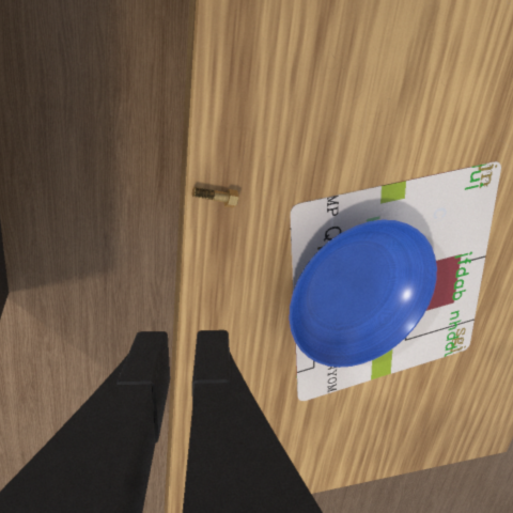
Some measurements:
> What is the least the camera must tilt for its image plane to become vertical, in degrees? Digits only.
58
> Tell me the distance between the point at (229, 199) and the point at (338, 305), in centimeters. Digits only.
20.4
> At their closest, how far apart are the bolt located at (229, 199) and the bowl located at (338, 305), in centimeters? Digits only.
9.6
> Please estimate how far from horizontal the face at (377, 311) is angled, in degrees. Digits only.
25
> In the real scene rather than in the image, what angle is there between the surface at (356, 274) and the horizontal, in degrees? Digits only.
0
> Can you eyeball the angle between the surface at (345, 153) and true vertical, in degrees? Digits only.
90
